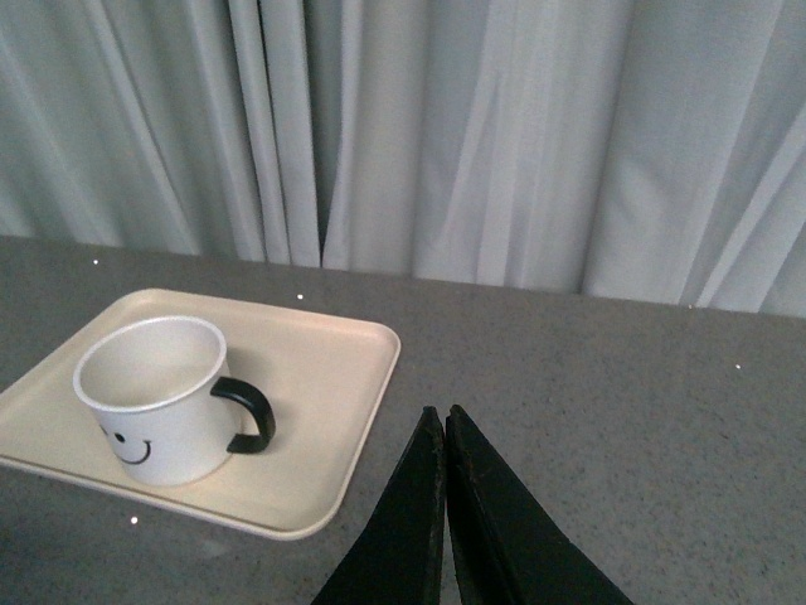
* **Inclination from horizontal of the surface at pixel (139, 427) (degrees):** 84
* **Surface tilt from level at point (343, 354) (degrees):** 2
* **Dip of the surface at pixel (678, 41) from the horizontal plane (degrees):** 87
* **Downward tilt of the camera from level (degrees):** 34
